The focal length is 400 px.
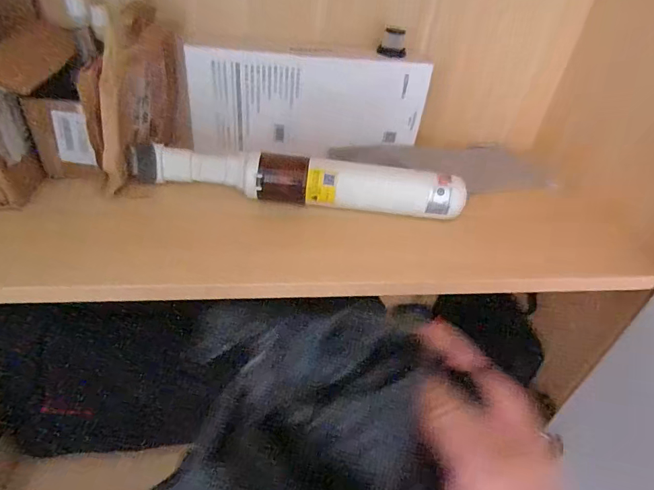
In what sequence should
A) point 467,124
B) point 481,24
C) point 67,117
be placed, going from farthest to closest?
1. point 467,124
2. point 481,24
3. point 67,117

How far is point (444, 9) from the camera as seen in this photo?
0.525 metres

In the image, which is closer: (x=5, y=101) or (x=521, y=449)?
(x=521, y=449)

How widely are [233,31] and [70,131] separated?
0.728ft

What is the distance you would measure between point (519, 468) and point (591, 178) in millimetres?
508

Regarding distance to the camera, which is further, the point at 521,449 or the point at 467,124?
the point at 467,124

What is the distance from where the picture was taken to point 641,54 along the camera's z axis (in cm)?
49.9

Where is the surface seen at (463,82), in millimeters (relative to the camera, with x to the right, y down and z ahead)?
(199, -236, 586)

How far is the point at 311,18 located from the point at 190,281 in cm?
36.6

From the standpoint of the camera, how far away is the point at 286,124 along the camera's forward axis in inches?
20.21

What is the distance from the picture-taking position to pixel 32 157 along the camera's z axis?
41.4 cm

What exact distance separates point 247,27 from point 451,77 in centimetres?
28.9

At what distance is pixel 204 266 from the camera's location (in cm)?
52.7

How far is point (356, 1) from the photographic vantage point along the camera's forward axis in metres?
0.502

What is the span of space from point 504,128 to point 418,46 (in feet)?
0.656

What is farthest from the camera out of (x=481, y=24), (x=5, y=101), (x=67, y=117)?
(x=481, y=24)

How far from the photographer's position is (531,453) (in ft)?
0.500

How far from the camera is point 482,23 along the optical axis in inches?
21.52

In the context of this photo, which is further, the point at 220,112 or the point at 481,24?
the point at 481,24

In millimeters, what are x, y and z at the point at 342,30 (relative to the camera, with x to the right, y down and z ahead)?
(20, -273, 514)

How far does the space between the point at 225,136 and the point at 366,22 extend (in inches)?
9.10

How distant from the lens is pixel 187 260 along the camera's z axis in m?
0.511

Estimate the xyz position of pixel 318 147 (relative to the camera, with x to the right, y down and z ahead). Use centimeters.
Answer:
(-1.1, -12.8, 53.1)
